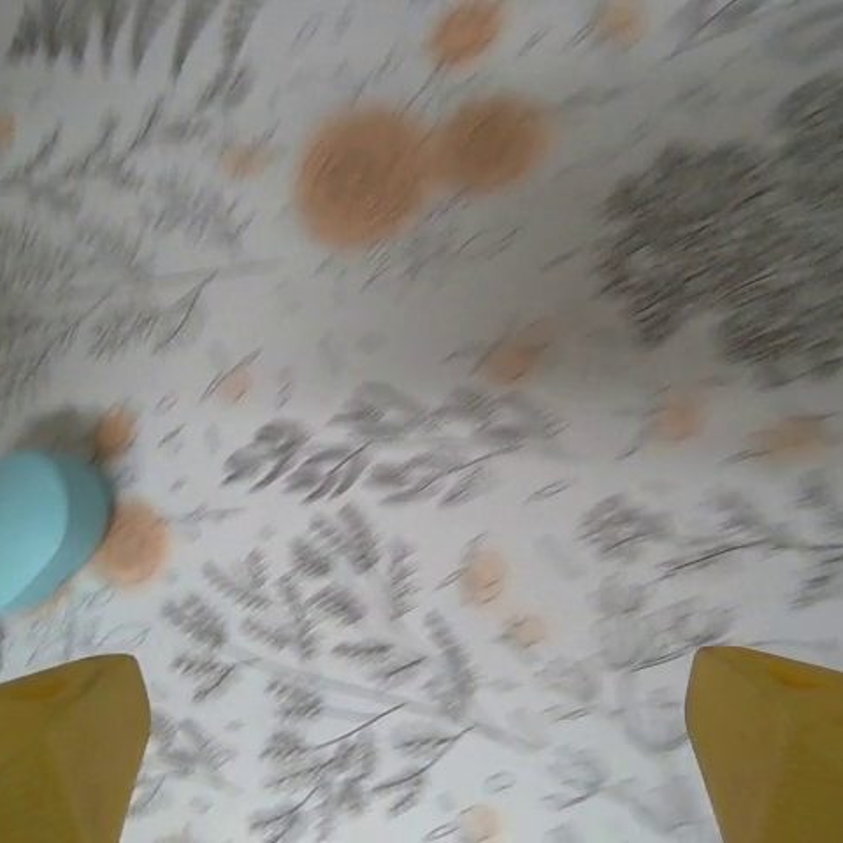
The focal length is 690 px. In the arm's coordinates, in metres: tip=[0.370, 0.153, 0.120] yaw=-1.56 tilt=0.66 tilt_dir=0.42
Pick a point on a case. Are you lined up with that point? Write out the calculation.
Case: at (20, 533)
Where the gripper would land if lowered vertically: (522, 603)
Error right in the picture ~ -0.149 m
Error up in the picture ~ 0.022 m
Picture right, in the arm's axes = (cos(yaw), sin(yaw)) = (cos(-1.56), sin(-1.56)) = (0.011, -1.000)
Picture up, in the arm's axes = (-sin(yaw), cos(yaw)) = (1.000, 0.011)
Move = error right * picture right + error up * picture up = -0.149 * (0.011, -1.000) + 0.022 * (1.000, 0.011) = (0.020, 0.149) m
Target = tip + move = (0.370, 0.153) + (0.020, 0.149) = (0.390, 0.302) m
Distance to move = sqrt(0.020**2 + 0.149**2) = 0.150 m
Lined up (within 0.02 m)? 0.150 >= 0.02, so no
